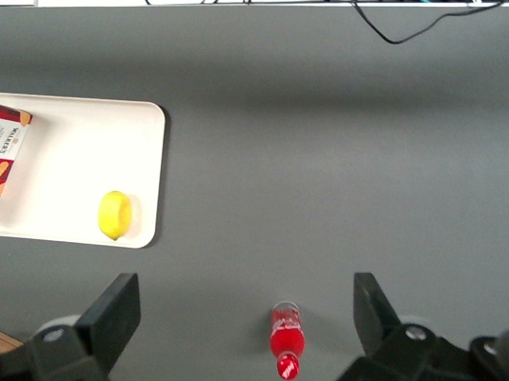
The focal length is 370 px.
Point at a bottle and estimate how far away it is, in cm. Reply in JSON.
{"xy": [287, 343], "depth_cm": 49.1}
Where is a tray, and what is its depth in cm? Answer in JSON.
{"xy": [63, 173], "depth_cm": 68.0}
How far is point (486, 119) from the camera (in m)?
0.669
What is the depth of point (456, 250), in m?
0.648
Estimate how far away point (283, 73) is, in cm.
68.9
